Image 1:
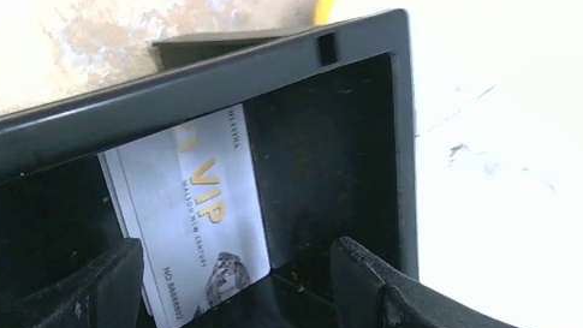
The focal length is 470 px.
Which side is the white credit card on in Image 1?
left

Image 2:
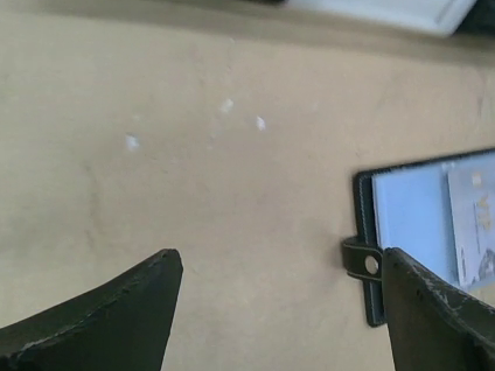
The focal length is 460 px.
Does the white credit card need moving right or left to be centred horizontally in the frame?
left

